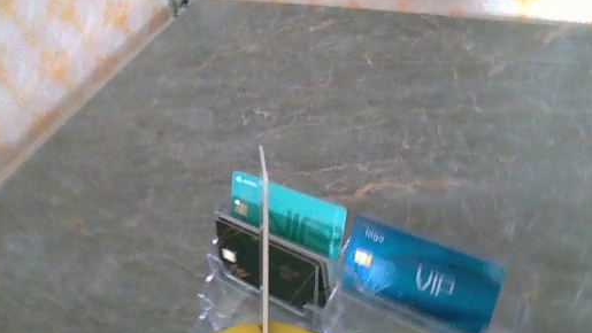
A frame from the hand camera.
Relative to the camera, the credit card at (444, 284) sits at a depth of 25 centimetres.
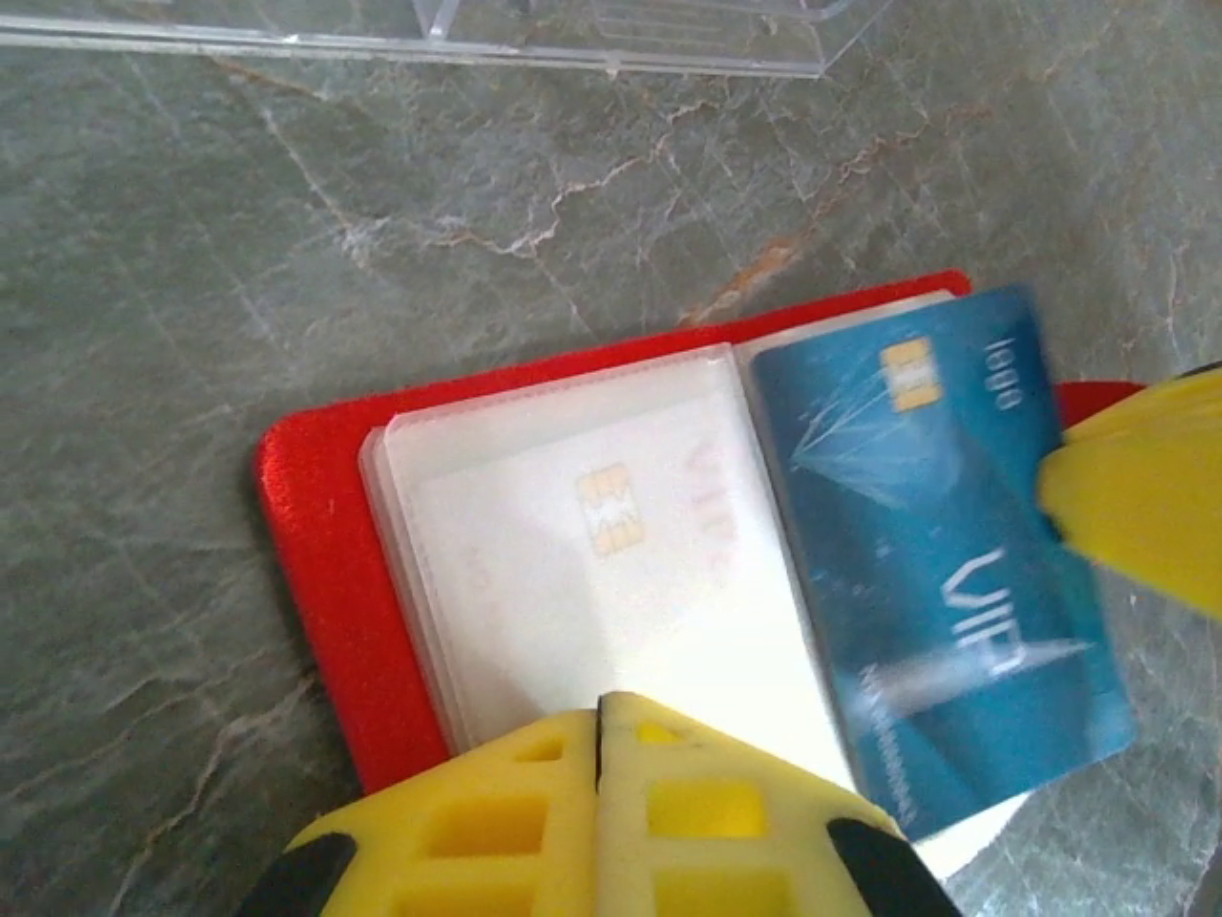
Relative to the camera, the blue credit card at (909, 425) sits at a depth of 13 centimetres.
